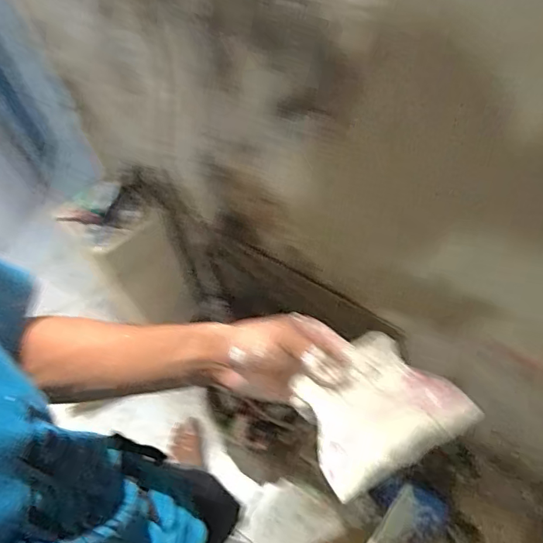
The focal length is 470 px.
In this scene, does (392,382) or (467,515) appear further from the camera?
(467,515)

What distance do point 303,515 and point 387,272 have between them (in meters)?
0.83

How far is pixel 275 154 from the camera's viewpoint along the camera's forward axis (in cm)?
87.0

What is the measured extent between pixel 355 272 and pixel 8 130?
5.770 feet

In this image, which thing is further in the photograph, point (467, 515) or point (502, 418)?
point (467, 515)

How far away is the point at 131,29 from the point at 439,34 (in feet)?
1.80

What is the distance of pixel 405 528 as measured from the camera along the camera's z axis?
1.23 m

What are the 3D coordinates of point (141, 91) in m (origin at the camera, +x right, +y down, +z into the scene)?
(-0.263, -0.363, 0.959)

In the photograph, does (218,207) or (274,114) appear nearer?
(274,114)

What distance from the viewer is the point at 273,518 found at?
1334 mm

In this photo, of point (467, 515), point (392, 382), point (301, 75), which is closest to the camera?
point (392, 382)

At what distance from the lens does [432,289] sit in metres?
0.88

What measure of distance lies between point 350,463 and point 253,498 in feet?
3.82

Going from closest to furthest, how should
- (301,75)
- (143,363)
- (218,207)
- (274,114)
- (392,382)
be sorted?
(392,382) → (143,363) → (301,75) → (274,114) → (218,207)

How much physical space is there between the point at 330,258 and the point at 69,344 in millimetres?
634

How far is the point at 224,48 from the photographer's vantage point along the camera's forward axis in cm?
74.9

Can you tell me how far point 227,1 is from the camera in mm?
680

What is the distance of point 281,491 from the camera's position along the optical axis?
54.24 inches

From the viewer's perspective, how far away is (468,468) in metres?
1.30

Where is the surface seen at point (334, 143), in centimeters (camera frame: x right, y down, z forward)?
(10.4, -20.9, 76.4)

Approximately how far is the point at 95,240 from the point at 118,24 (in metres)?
0.54

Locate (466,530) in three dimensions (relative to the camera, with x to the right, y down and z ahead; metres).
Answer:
(0.543, 0.722, 1.275)

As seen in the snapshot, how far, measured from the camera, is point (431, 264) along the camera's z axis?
2.696ft
